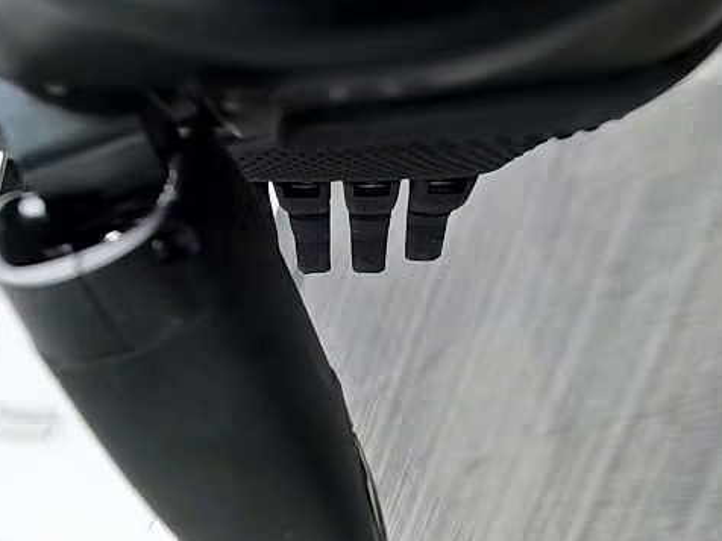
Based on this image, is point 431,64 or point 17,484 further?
point 17,484

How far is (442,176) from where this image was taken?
0.307ft

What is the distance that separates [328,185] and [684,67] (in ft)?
0.250

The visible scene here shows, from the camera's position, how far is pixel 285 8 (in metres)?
0.043

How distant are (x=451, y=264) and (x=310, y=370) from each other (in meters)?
0.857

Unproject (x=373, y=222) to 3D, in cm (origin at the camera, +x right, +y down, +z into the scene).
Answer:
(0.4, -1.5, 15.2)

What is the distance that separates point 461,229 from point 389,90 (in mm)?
874

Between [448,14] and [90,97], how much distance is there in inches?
1.46

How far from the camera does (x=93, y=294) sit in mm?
46

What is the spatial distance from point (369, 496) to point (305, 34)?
0.234ft

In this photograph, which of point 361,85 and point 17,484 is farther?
point 17,484

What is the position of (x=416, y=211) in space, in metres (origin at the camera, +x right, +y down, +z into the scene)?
(0.017, -0.018, 0.146)

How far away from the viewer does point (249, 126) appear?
0.058m

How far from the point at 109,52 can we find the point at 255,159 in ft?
0.105

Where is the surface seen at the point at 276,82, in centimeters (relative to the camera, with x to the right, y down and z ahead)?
(-0.9, -2.0, 5.1)

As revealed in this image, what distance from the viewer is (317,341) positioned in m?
0.070

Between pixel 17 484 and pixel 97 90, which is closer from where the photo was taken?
pixel 97 90

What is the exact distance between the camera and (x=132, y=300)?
0.156 ft

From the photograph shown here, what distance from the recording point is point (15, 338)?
1.142m

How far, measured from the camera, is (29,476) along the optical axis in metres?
1.209

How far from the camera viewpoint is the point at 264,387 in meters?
0.056
